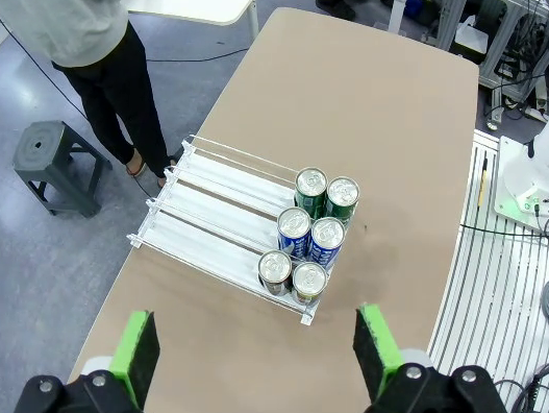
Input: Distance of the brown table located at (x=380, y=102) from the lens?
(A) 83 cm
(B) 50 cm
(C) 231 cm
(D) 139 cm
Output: (A)
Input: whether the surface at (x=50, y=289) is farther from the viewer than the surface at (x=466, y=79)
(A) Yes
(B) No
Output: (A)
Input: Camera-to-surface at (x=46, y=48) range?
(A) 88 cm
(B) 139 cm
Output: (A)
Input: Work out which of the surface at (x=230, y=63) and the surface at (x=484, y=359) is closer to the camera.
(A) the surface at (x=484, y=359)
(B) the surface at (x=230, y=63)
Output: (A)
